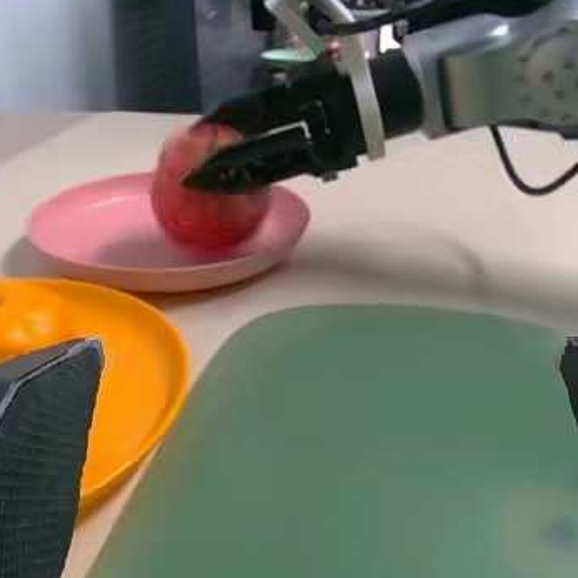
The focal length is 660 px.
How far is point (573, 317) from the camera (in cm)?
37.8
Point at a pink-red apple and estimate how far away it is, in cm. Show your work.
Location: (214, 202)
Opposite edges: (175, 129), (233, 245)
Span in pixels = √((233 − 175)² + (245 − 129)²) = 130 px
Physical span ≈ 8.2 cm
Depth = focal length × physical span ÷ span in pixels = 660 × 8.2 ÷ 130 = 41.6 cm
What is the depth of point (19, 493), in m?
0.072
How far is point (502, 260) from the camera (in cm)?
44.8
